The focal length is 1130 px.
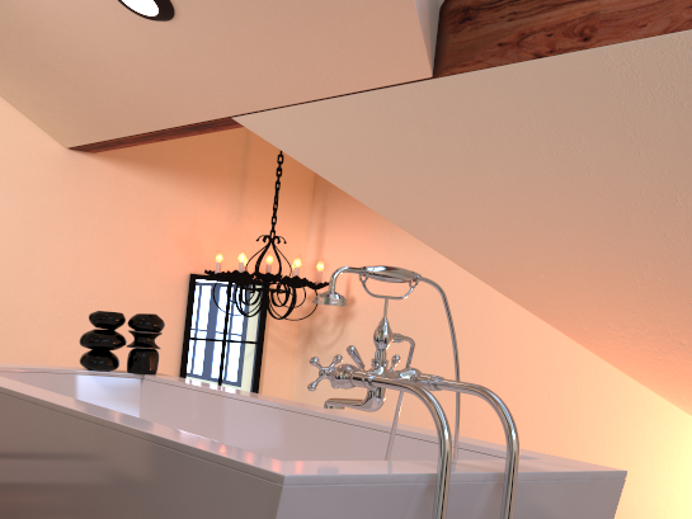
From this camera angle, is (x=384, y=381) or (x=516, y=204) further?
(x=516, y=204)

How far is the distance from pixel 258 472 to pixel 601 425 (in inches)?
101

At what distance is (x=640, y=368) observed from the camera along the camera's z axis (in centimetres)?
303

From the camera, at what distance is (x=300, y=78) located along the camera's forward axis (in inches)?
133

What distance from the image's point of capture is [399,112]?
10.5 feet

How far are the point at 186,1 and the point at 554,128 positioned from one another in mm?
1214

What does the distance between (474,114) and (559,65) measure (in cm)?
36

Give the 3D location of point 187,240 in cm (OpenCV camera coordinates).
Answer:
(-77, -9, 547)

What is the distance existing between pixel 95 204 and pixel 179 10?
77.4 inches

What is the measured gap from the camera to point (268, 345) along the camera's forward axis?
18.9 ft

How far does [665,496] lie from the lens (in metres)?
3.85

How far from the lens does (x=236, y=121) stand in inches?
153

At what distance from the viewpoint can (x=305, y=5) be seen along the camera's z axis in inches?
119

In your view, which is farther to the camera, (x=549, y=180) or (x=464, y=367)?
(x=464, y=367)

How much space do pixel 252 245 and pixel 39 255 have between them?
43.3 inches

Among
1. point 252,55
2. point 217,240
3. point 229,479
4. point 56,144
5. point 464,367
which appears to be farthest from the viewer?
point 217,240

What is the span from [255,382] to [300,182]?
106 cm

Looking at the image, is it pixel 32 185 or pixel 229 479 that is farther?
pixel 32 185

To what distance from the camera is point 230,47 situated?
136 inches

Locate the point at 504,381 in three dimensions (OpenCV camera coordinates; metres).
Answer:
(0.65, 0.50, 4.56)

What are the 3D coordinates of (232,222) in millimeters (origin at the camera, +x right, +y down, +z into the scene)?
(-563, -181, 5617)

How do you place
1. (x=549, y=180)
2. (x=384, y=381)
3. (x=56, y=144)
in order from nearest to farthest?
(x=384, y=381) < (x=549, y=180) < (x=56, y=144)

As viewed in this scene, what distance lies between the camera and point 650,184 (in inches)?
104
